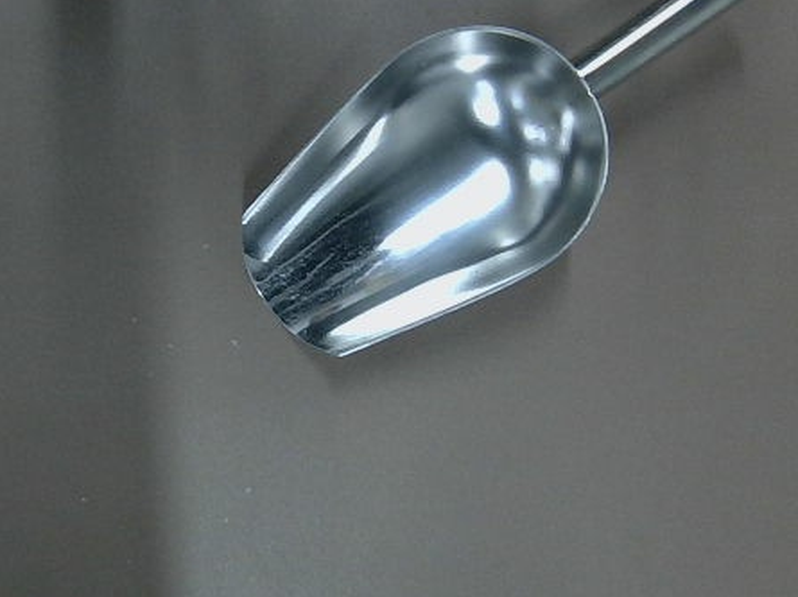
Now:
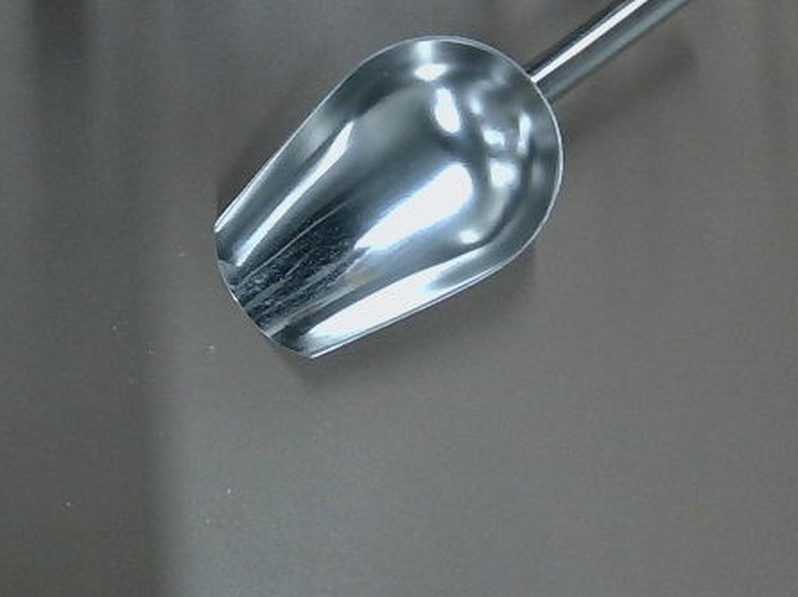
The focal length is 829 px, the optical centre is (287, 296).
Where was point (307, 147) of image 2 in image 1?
[340, 139]
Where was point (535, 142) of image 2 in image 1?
[578, 139]
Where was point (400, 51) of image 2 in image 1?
[441, 41]
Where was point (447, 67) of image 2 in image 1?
[488, 58]
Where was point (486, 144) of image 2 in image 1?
[526, 139]
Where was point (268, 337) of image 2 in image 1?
[293, 334]
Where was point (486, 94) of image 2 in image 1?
[529, 87]
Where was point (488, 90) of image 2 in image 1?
[531, 84]
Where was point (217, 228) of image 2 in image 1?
[244, 220]
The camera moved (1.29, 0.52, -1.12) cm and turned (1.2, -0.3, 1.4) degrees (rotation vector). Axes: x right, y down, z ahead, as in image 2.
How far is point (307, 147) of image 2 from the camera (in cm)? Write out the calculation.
Same point in image 1: (340, 139)
Lens distortion: small
With the camera's turn undone = (340, 139) rotated by (-1.2, 0.3, -1.4) degrees = (341, 156)
Disparity in x = 341 - 307 = 34 px
Pixels from centre = 341 - 287 = 54 px
Depth = (focal length * move right - pixels from centre * move ahead) / disparity = (829 * 1.29 - 54 * (-1.12)) / 34 = (1069.41 - (-60.48)) / 34 = 1129.89 / 34 = 33.2 cm
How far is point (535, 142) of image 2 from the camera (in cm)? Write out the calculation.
Same point in image 1: (578, 139)
Lens distortion: small
With the camera's turn undone = (578, 139) rotated by (-1.2, 0.3, -1.4) degrees = (578, 150)
Disparity in x = 578 - 535 = 43 px
Pixels from centre = 578 - 287 = 291 px
Depth = (focal length * move right - pixels from centre * move ahead) / disparity = (829 * 1.29 - 291 * (-1.12)) / 43 = (1069.41 - (-325.92)) / 43 = 1395.33 / 43 = 32.4 cm
